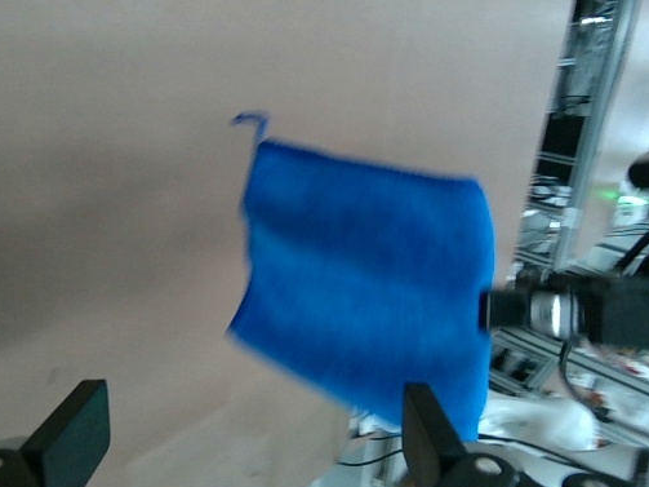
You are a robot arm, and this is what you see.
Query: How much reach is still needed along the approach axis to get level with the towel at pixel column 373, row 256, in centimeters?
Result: 14 cm from the fingertips.
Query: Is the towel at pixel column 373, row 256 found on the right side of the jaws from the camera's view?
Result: Yes.
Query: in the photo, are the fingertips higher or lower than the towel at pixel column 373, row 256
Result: In the photo, the fingertips appear lower than the towel at pixel column 373, row 256.
